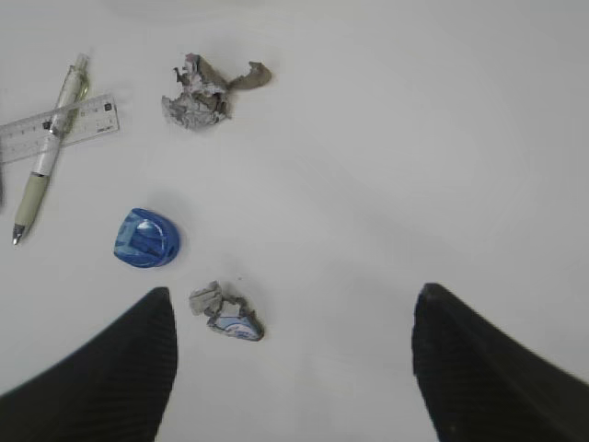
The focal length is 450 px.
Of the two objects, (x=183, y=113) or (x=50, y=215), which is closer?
(x=183, y=113)

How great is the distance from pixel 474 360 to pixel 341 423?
22.8cm

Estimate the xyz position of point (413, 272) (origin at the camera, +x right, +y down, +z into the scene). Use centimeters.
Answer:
(7.4, 4.3, 28.5)

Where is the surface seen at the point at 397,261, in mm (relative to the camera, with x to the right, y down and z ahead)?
(64, 37, 287)

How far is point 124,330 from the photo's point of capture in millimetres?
93

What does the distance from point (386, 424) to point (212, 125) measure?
22.6cm

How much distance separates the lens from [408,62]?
0.30m

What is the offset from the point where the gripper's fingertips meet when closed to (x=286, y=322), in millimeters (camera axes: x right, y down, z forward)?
(-5, 53, 176)

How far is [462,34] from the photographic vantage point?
0.29 meters

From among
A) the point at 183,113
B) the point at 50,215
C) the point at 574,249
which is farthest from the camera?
the point at 50,215

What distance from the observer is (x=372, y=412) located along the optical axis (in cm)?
28.3

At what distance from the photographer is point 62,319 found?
32.8 centimetres

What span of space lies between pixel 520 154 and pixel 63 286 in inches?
12.74

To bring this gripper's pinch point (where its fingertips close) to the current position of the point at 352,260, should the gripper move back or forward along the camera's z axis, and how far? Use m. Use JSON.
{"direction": "forward", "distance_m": 0.171}

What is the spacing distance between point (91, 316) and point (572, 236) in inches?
12.60

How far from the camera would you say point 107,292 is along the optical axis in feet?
1.06

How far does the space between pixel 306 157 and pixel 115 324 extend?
0.720 feet

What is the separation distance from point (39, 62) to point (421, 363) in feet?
1.18

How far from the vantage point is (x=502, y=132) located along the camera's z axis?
0.28 meters

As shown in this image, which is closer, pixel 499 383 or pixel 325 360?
pixel 499 383

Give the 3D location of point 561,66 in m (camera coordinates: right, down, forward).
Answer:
(0.163, -0.084, 0.279)

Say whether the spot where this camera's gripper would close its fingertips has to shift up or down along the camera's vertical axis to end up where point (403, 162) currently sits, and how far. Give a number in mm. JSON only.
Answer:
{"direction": "up", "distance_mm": 52}

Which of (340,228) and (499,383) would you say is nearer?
(499,383)

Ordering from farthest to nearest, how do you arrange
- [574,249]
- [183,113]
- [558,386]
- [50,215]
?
[50,215] → [183,113] → [574,249] → [558,386]

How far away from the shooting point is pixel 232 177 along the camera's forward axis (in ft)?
1.02

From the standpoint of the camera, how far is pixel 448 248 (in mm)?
282

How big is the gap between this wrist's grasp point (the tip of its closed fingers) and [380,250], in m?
0.18
